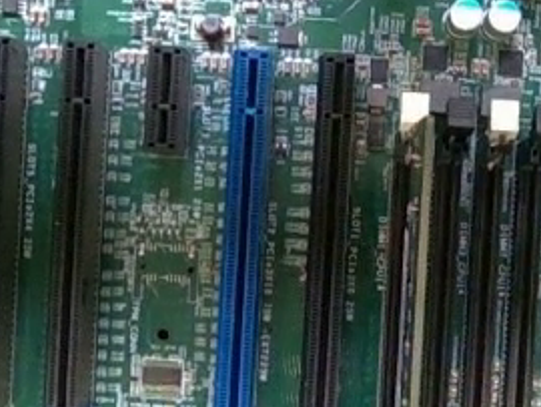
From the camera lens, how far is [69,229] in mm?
193

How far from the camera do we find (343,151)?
0.190 metres

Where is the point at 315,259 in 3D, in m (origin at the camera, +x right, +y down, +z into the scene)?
(0.011, 0.014, 0.190)

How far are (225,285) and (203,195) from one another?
24mm

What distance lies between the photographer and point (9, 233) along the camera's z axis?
0.196 meters

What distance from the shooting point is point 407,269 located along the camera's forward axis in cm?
19.1

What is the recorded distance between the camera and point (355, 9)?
0.197m

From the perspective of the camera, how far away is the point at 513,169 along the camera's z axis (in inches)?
7.44

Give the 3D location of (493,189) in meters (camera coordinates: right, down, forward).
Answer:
(0.054, -0.003, 0.189)

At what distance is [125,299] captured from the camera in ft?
0.649

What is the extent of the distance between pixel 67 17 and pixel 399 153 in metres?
0.089

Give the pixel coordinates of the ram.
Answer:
(411, 363)

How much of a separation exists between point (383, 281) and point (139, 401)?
0.221 feet

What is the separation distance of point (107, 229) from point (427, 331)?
83 mm

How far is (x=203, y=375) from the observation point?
19.5 centimetres
